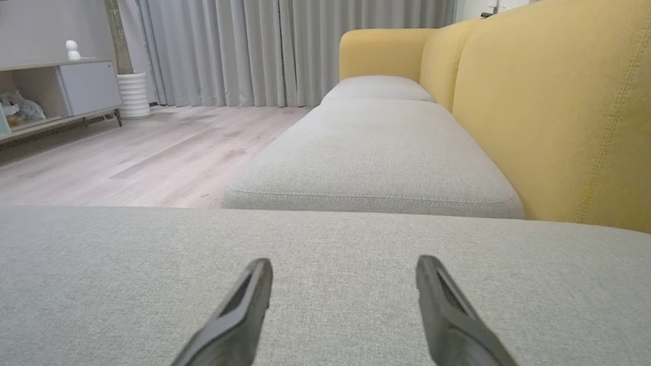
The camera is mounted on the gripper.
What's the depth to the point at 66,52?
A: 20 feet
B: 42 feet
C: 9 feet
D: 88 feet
C

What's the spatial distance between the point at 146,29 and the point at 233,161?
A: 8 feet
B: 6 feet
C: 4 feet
A

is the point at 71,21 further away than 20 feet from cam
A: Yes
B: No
B

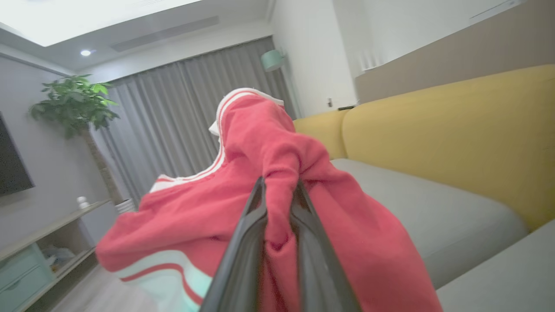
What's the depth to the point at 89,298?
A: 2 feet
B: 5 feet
B

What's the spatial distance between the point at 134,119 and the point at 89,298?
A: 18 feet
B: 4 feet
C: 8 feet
C

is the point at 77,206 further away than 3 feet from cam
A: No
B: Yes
B

